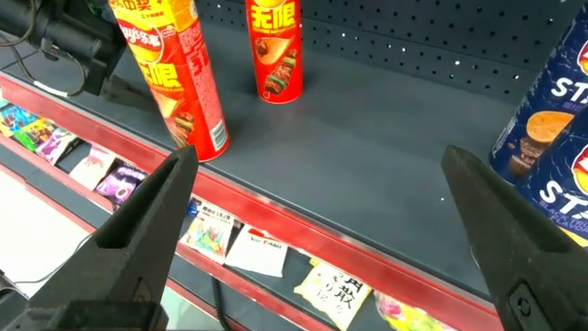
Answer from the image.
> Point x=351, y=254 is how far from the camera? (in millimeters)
around 322 millimeters
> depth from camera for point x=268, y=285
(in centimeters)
around 71.0 centimeters
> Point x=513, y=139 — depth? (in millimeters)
around 328 millimeters
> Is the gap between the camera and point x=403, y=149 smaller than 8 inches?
no
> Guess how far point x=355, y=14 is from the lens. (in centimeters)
around 47.2 centimeters
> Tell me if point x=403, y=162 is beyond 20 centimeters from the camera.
yes
